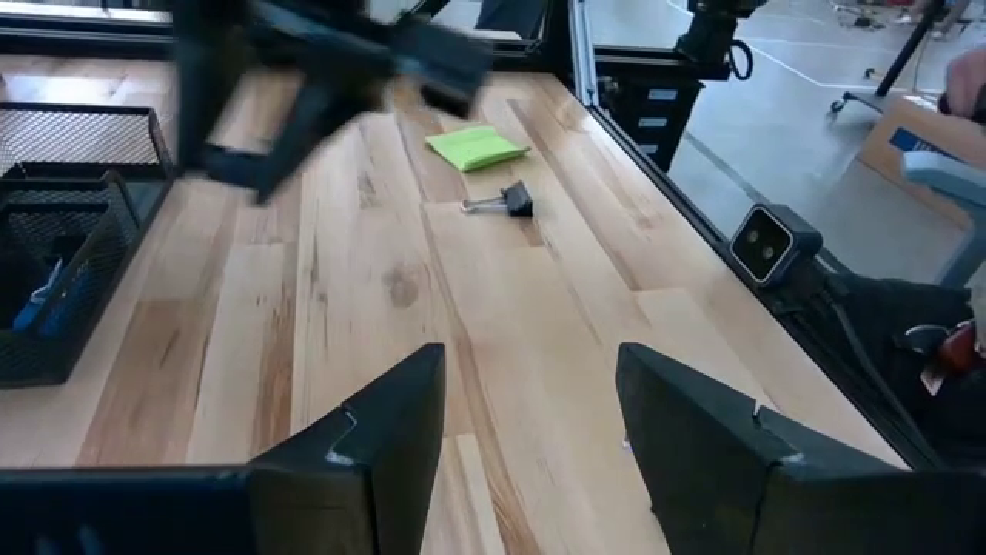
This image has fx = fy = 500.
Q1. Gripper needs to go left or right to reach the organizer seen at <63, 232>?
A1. left

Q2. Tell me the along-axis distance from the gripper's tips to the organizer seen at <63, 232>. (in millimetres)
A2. 190 millimetres

